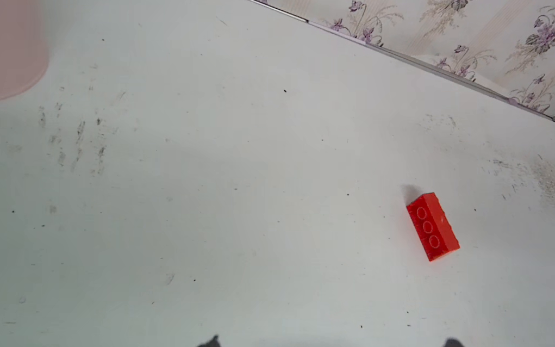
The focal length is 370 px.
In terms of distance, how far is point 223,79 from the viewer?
16.10 inches

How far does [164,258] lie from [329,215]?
0.518ft

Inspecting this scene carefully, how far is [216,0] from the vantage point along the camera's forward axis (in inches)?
18.40

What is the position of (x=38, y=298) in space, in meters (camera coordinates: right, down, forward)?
(-0.148, 0.073, 0.262)

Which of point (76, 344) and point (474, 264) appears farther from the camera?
point (474, 264)

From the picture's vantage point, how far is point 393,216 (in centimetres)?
40.4

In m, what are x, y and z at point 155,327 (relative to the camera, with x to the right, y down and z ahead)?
(-0.082, 0.099, 0.275)

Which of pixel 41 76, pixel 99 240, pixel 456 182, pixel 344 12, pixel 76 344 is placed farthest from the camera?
pixel 344 12

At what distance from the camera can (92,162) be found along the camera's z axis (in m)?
0.314

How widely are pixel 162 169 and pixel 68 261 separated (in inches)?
3.62

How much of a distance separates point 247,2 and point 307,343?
39.6 cm

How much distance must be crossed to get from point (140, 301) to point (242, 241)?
8.6 cm

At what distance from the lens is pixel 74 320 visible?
0.860 ft

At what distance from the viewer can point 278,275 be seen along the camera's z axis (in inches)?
12.71

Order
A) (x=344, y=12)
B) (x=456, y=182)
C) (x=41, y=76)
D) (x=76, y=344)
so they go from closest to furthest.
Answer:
(x=76, y=344)
(x=41, y=76)
(x=456, y=182)
(x=344, y=12)

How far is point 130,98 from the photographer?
35.5 cm

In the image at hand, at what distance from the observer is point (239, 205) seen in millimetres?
342

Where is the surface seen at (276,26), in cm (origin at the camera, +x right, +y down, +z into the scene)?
(0.1, -18.6, 48.9)

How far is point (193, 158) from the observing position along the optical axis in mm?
348

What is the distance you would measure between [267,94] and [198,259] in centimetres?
19.6

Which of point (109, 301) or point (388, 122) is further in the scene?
point (388, 122)

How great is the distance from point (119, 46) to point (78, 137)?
10.7 cm

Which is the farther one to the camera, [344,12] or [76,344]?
[344,12]
